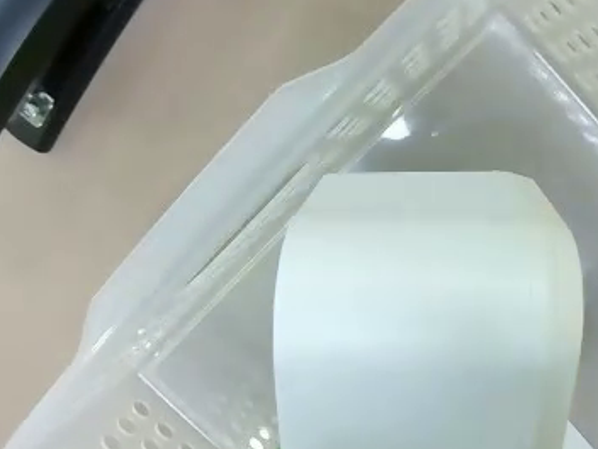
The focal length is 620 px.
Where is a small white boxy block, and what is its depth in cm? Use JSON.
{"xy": [423, 334], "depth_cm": 8.0}
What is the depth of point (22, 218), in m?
0.241
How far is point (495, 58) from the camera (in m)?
0.193
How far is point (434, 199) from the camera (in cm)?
9.4
